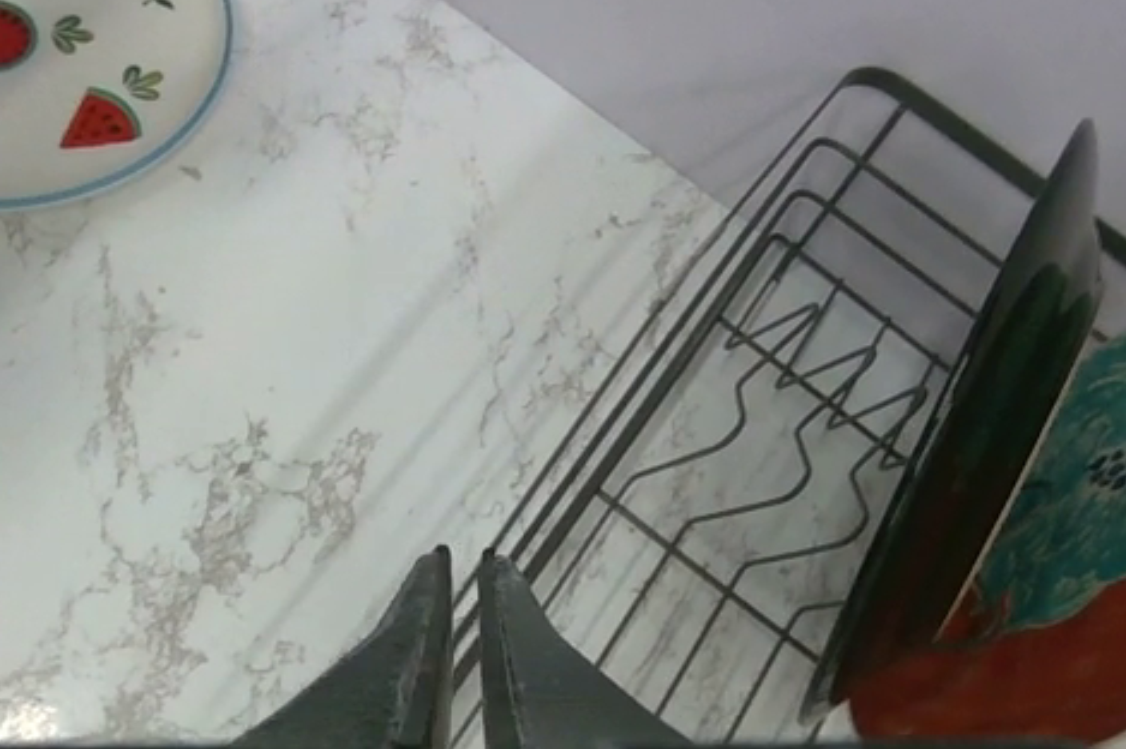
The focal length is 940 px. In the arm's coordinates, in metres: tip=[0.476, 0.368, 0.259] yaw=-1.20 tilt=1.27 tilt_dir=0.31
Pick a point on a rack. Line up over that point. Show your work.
Rack: at (692, 531)
Spot straight below the gripper: (342, 737)
Error right in the image ≈ 0.152 m
Error up in the image ≈ 0.091 m
Image right, in the arm's axes = (cos(yaw), sin(yaw)) = (cos(-1.20), sin(-1.20)) = (0.362, -0.932)
Image up, in the arm's axes = (-sin(yaw), cos(yaw)) = (0.932, 0.362)
Move = error right × image right + error up × image up = 0.152 × (0.362, -0.932) + 0.091 × (0.932, 0.362) = (0.140, -0.109) m
Target = tip + move = (0.476, 0.368) + (0.140, -0.109) = (0.616, 0.259) m
Distance to move = √(0.140² + (-0.109)²) = 0.177 m
Lined up before moving (within 0.02 m)? 0.177 ≥ 0.02, so no
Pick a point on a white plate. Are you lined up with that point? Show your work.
White plate: at (80, 37)
Spot straight below the gripper: (342, 737)
Error right in the image ≈ -0.140 m
Error up in the image ≈ 0.309 m
Image right, in the arm's axes = (cos(yaw), sin(yaw)) = (cos(-1.20), sin(-1.20)) = (0.362, -0.932)
Image up, in the arm's axes = (-sin(yaw), cos(yaw)) = (0.932, 0.362)
Move = error right × image right + error up × image up = -0.140 × (0.362, -0.932) + 0.309 × (0.932, 0.362) = (0.237, 0.242) m
Target = tip + move = (0.476, 0.368) + (0.237, 0.242) = (0.713, 0.610) m
Distance to move = √(0.237² + 0.242²) = 0.339 m
Lined up (within 0.02 m)? 0.339 ≥ 0.02, so no
